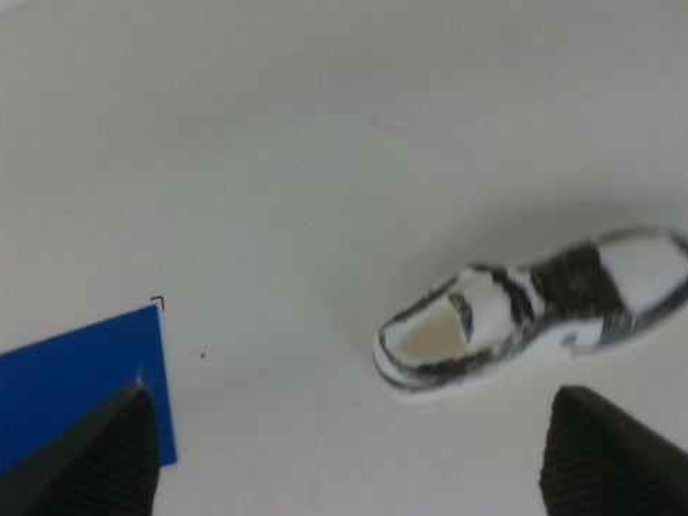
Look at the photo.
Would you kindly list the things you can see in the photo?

A black and white shoe, a flat blue rectangle, a pale surface and two dark gripper fingers.

Is the gap between the camera and the shoe at x=531, y=310 smaller than 8in? Answer in JSON.

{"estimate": false}

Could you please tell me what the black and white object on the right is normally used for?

It looks like a shoe, which is normally worn on the foot.

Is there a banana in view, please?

No, there isn't.

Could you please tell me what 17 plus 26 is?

It is 43.

Checking: how far is the mat at x=27, y=402 from my camera right now (inches)? Answer in JSON.

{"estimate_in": 16.4}

